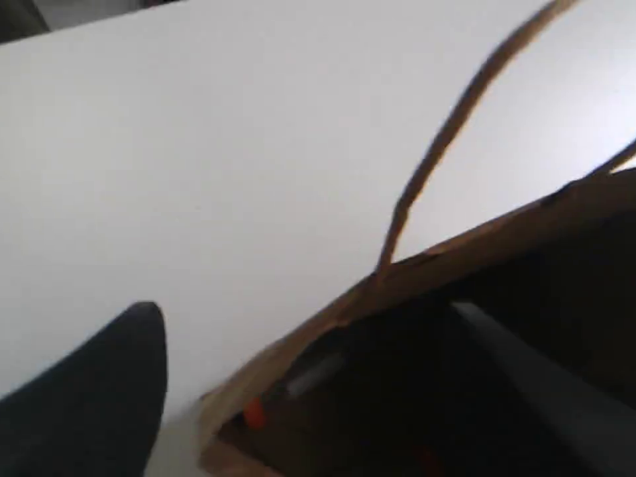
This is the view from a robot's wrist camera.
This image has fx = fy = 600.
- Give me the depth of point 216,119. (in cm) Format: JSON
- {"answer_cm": 44.6}
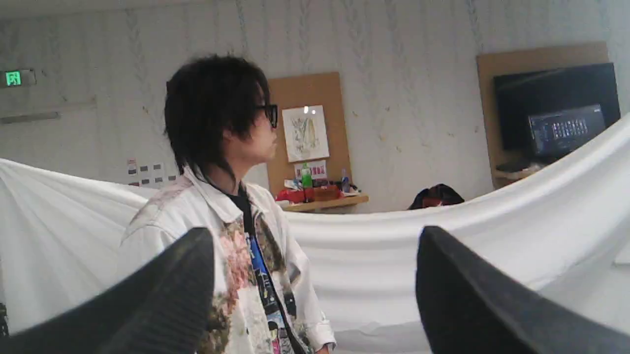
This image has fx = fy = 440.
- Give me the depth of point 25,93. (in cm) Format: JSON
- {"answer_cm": 388.6}
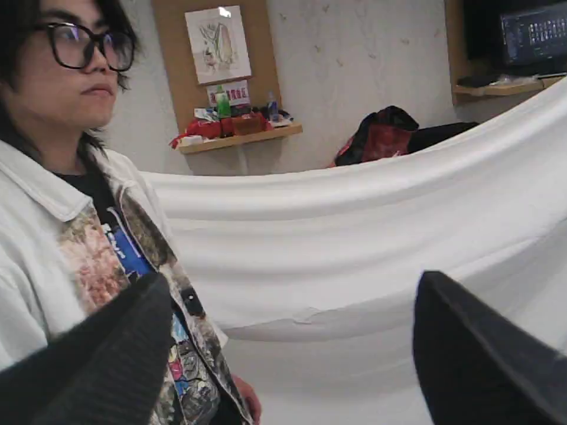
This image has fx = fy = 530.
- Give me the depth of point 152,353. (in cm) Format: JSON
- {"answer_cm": 10.8}
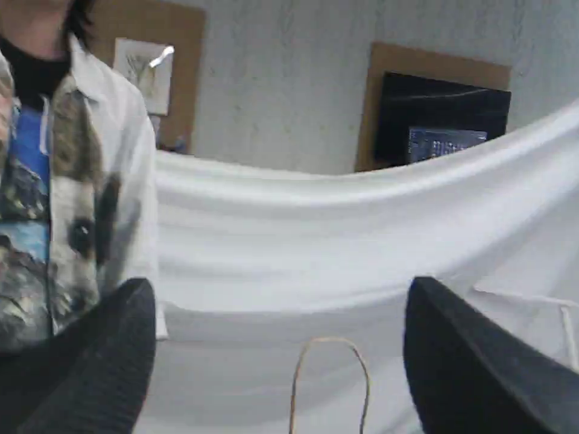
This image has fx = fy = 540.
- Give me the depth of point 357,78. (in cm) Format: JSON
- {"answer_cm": 330.7}
